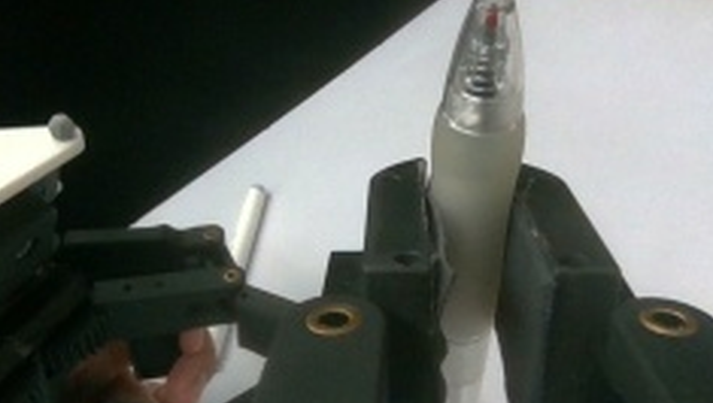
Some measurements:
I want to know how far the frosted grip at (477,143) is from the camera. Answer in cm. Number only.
8.3
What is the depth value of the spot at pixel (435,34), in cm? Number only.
53.3
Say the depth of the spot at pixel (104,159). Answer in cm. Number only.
98.7
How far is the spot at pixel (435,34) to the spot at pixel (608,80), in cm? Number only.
17.9
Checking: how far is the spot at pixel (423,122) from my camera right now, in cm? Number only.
44.4
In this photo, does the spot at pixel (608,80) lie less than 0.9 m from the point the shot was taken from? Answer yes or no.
Yes.
